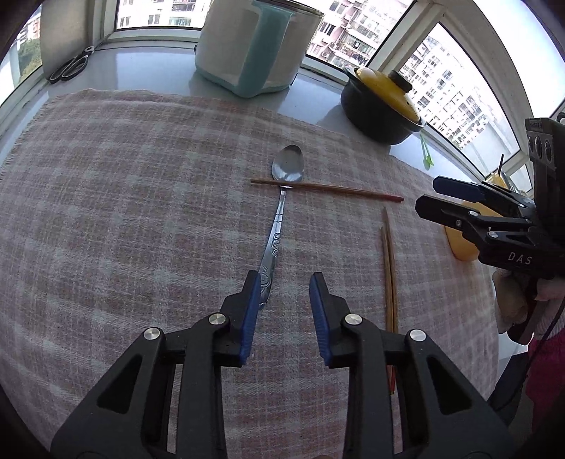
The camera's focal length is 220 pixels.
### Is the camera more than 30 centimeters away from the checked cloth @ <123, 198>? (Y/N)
N.

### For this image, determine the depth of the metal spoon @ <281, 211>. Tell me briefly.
The depth of the metal spoon @ <281, 211> is 19.6 centimeters.

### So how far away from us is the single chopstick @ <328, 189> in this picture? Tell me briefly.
The estimated depth of the single chopstick @ <328, 189> from the camera is 23.1 centimeters.

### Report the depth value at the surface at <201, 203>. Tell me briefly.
The surface at <201, 203> is at a depth of 17.1 centimeters.

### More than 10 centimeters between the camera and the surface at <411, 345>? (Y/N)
N.

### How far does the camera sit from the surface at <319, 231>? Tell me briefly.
From where the picture was taken, the surface at <319, 231> is about 20.4 centimeters away.

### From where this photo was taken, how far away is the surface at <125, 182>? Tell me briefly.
The distance from the camera to the surface at <125, 182> is 15.1 centimeters.

